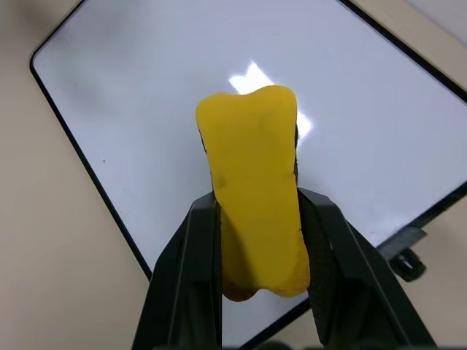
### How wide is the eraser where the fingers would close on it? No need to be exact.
25 millimetres or so.

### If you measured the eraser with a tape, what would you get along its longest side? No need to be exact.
around 60 millimetres

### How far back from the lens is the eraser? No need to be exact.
It's 87 millimetres away.

